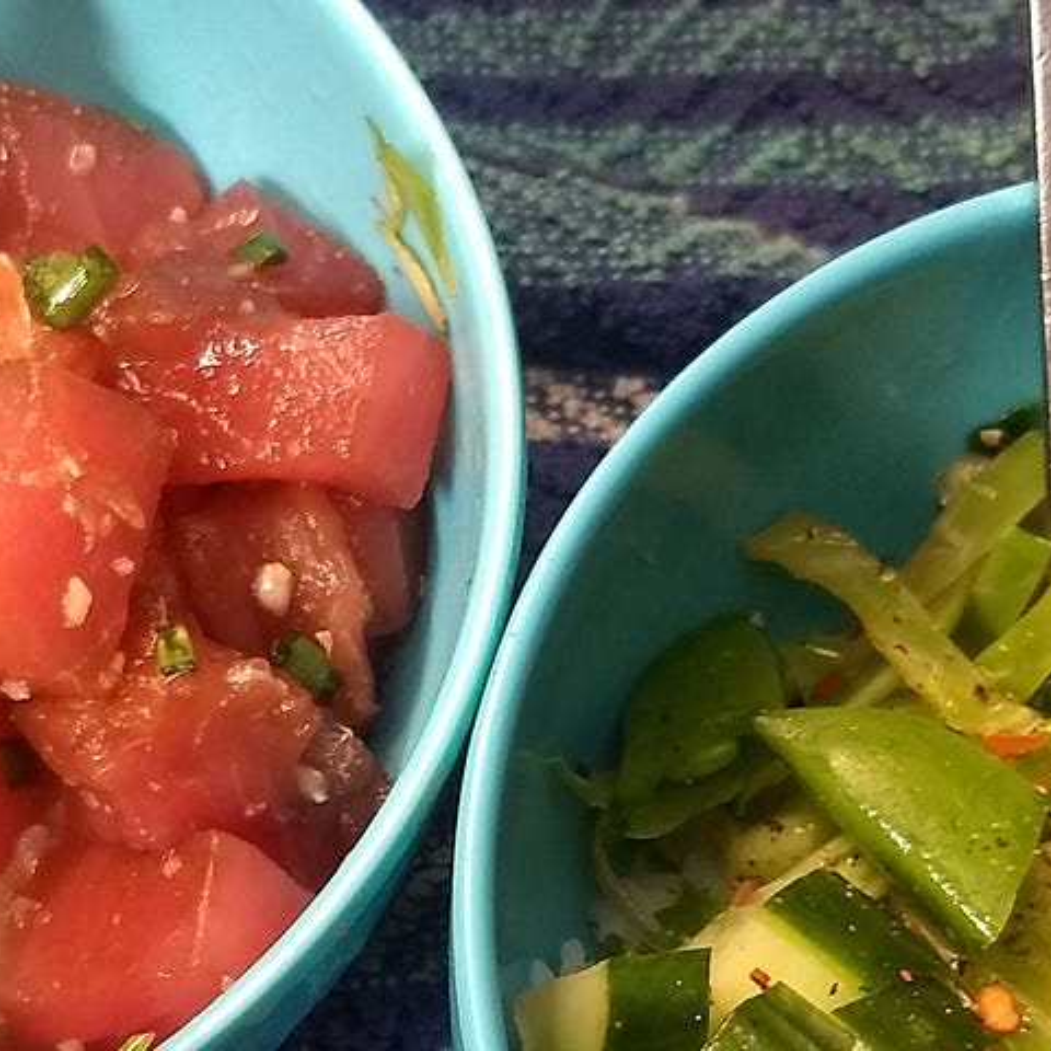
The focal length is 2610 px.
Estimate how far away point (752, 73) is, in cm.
24.0
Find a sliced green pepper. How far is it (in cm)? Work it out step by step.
Pixel: (920, 806)
Endpoints: (771, 712), (1017, 885)
Size in the image = sqrt((1017 - 771)^2 + (885 - 712)^2) = 301 px
True size ≈ 2.2 cm
Depth = focal length * true size / size in the image = 2610 * 2.2 / 301 = 19.1 cm
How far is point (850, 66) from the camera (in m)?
0.24
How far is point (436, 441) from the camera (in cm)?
20.8
